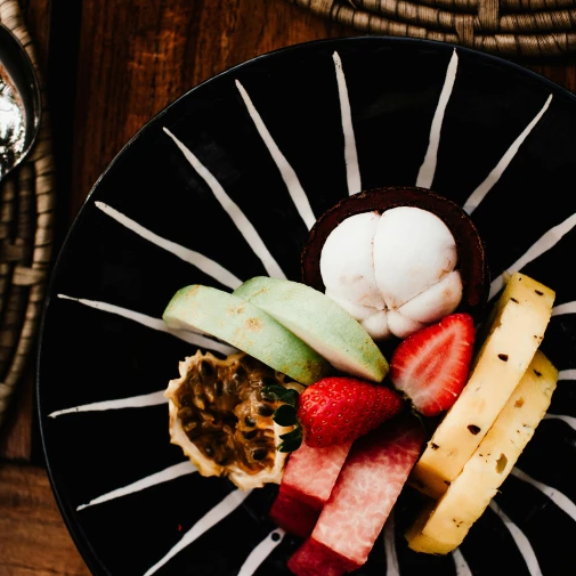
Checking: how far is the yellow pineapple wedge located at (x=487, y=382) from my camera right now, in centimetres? 31.9
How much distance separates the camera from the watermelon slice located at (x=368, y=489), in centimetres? 33.2
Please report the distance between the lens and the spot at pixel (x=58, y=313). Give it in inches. 13.6
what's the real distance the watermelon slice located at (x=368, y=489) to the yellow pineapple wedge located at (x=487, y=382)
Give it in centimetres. 6.0
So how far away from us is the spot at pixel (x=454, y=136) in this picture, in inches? 13.8
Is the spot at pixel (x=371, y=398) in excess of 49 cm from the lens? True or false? false
